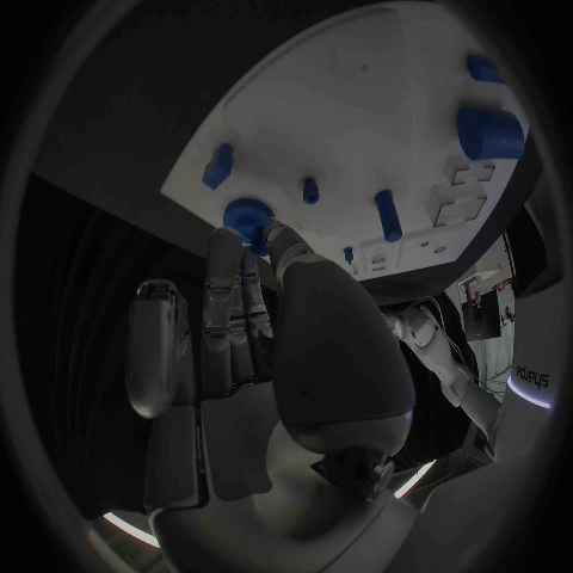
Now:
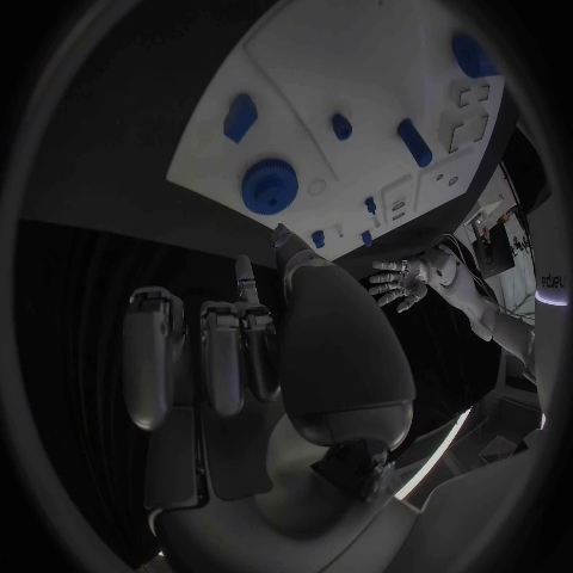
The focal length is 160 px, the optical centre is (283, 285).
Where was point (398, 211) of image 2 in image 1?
[378, 265]
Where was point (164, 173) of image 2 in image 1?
[158, 187]
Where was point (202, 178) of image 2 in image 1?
[190, 200]
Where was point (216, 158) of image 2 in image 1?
[203, 188]
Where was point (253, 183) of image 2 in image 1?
[232, 217]
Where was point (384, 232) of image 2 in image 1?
[364, 278]
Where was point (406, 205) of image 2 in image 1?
[387, 261]
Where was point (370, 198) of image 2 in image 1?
[349, 248]
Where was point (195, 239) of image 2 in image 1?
[182, 241]
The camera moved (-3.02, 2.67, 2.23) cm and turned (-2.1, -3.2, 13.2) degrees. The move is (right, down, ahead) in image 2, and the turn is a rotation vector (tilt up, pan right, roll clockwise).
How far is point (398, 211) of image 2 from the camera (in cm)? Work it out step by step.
Match in image 1: (378, 265)
Lens distortion: too large to triangulate
Depth by eye ≈ 23.9 cm
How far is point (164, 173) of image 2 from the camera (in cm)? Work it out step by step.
Match in image 1: (158, 187)
Lens distortion: too large to triangulate
Depth by eye ≈ 11.4 cm
